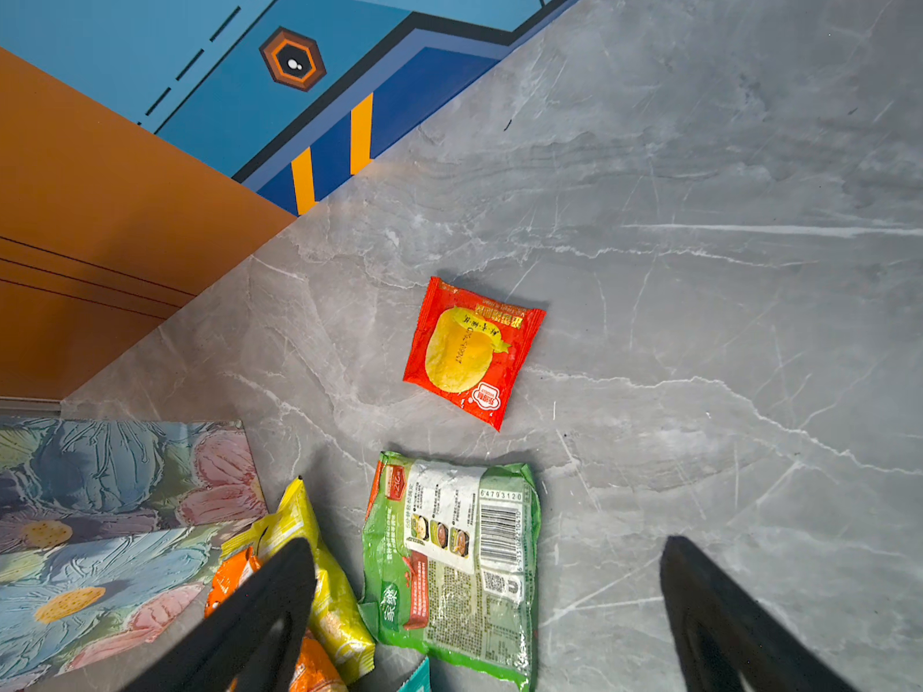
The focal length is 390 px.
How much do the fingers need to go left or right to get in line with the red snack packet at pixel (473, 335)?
left 1.2 cm
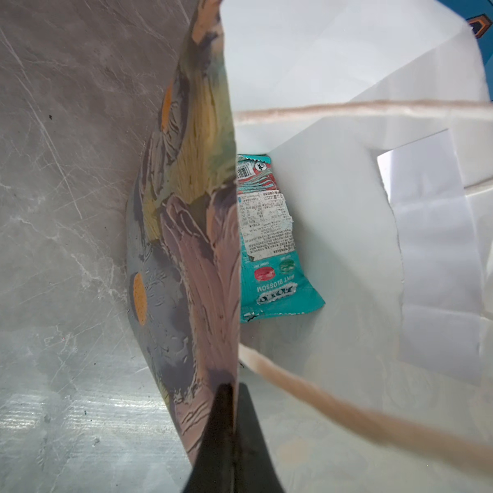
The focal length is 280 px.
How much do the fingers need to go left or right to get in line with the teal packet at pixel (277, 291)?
right 3.7 cm
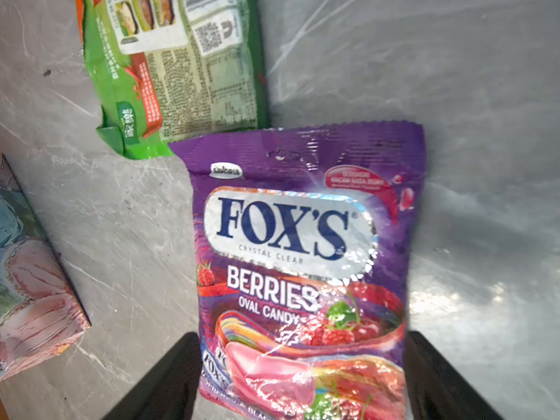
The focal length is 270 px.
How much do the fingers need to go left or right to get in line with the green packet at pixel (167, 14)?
left 7.5 cm
